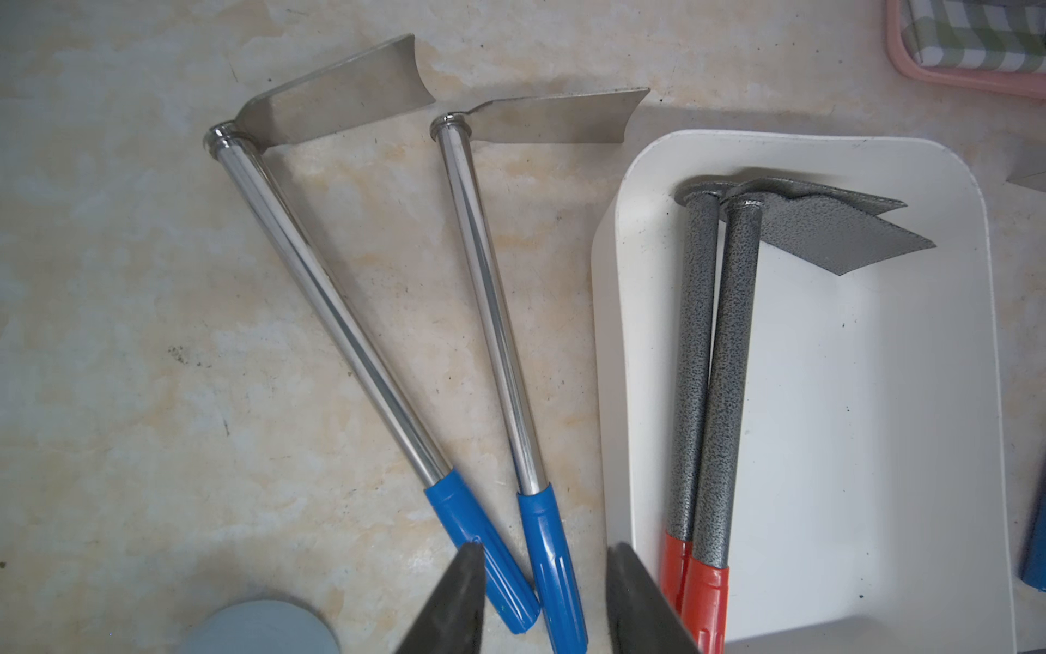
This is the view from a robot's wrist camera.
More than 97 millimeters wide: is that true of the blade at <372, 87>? no
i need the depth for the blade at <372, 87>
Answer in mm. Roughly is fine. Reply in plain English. Roughly 227 millimeters.
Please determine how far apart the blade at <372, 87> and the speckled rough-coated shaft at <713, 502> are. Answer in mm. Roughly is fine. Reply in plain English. I'd say 327 millimeters.
